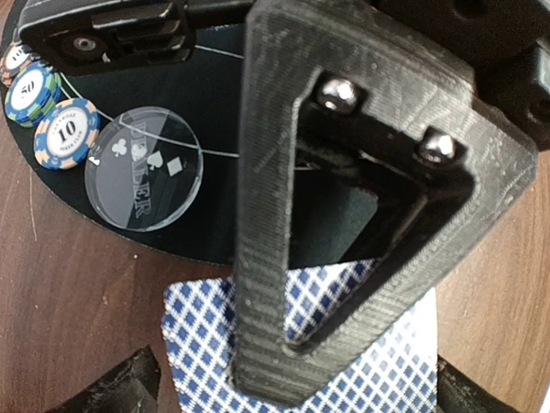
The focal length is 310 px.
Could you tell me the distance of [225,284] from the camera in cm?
6.3

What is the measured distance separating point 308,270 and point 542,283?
0.582 feet

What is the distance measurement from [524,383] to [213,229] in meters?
0.210

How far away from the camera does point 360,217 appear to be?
13.9 centimetres

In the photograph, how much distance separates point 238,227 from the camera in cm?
5.4

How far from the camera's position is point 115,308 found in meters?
0.133

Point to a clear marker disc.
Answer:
[145,181]

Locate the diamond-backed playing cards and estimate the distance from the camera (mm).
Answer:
(374,387), 63 mm

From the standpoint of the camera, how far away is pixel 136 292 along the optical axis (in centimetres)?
13.5

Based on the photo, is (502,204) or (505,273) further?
(505,273)

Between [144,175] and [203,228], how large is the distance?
0.125 feet

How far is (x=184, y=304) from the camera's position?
0.061 meters

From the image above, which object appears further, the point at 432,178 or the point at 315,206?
the point at 315,206

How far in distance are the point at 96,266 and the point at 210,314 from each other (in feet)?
0.353

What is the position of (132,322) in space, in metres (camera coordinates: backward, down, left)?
(-0.133, 0.056, 0.070)

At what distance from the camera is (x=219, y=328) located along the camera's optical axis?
0.061 metres

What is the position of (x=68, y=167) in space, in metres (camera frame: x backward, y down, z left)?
(-0.133, -0.020, 0.106)

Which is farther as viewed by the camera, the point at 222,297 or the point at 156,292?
the point at 156,292

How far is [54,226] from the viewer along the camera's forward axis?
0.139 metres
